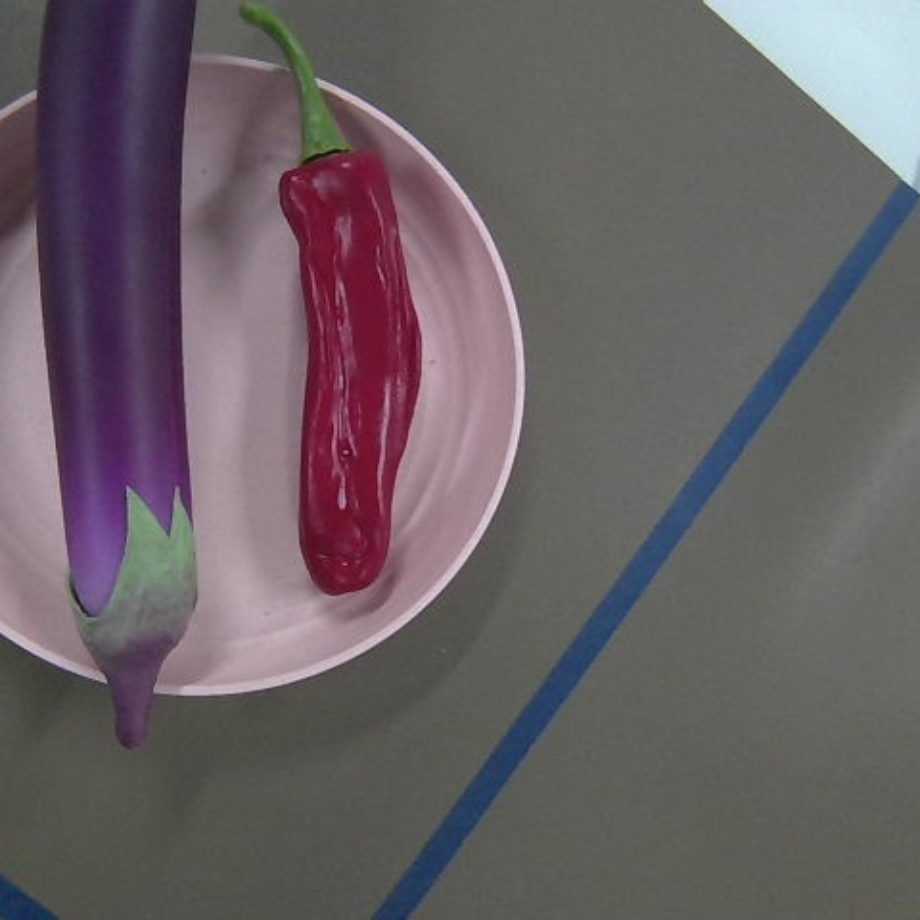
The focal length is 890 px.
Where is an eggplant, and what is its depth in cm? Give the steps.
Position in the image: (117, 56)
Opposite edges: (48, 373), (183, 373)
Size in pixels = 183 − 48 = 135 px
Physical size ≈ 3.6 cm
Depth = focal length × physical size ÷ size in pixels = 890 × 3.6 ÷ 135 = 23.7 cm
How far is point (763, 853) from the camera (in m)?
0.311
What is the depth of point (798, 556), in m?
0.323
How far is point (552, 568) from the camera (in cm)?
31.0
